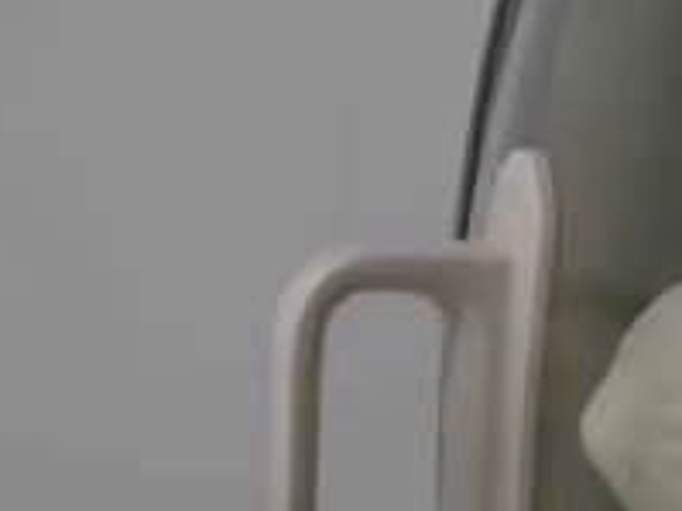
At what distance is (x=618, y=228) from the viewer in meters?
0.314

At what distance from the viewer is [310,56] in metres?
0.494

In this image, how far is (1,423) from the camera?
0.485 meters

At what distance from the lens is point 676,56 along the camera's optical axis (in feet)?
0.950

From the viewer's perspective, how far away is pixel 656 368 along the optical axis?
11.04 inches

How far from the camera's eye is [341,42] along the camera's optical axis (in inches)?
19.48

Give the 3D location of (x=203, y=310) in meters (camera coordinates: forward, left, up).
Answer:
(0.494, 0.062, -0.024)

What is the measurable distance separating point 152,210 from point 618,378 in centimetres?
25.5

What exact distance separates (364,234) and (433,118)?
5.8 cm

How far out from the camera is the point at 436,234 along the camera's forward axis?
1.656 ft

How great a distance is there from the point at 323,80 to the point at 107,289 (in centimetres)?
13.1

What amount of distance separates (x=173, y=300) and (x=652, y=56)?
261 mm

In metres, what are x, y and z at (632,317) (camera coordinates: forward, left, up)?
(0.319, -0.078, -0.017)

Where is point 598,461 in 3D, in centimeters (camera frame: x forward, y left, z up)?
(28.4, -6.2, -5.1)

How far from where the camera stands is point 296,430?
0.228 m

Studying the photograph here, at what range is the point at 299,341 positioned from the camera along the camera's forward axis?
228 millimetres
